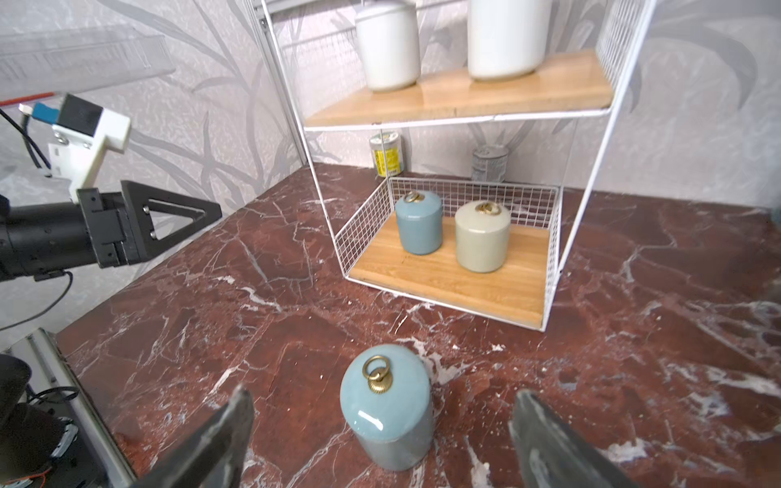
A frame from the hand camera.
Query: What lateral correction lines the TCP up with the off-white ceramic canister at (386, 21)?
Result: Just about 0.3 centimeters to the right.
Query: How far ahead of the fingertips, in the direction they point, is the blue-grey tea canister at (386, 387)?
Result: Approx. 9.4 centimeters.
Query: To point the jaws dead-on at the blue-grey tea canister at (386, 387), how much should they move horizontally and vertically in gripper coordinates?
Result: It's 0.3 centimeters to the right and 11.4 centimeters down in the gripper's frame.
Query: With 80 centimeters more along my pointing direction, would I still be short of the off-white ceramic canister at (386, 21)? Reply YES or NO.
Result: NO
